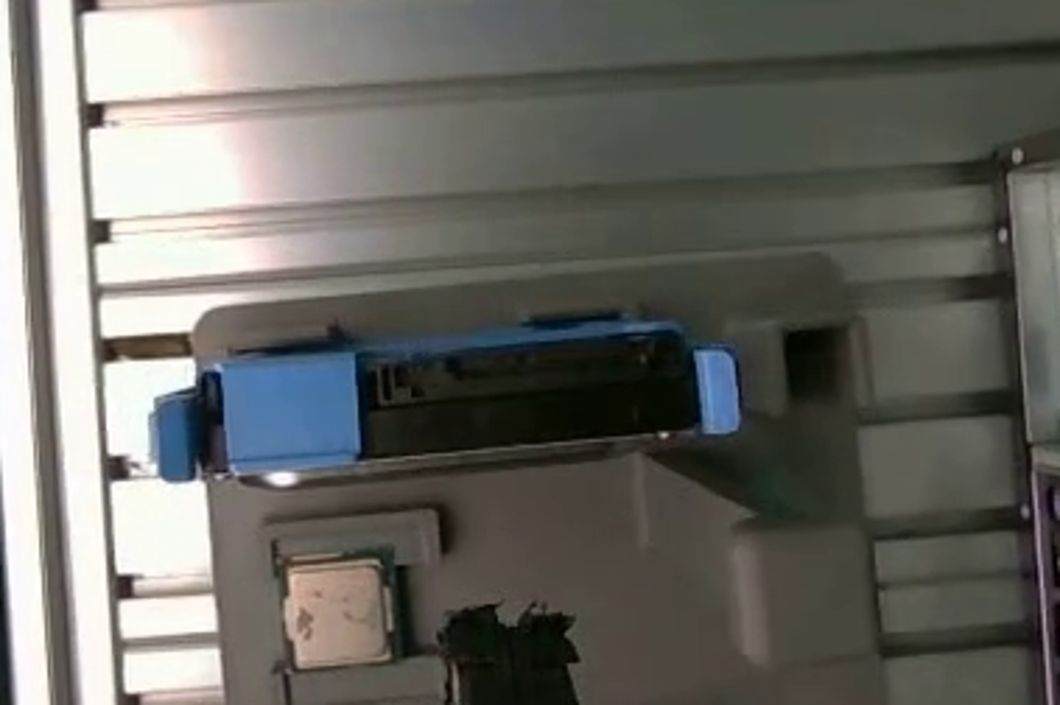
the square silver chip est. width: 3.4 cm.
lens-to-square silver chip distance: 34.8 cm.
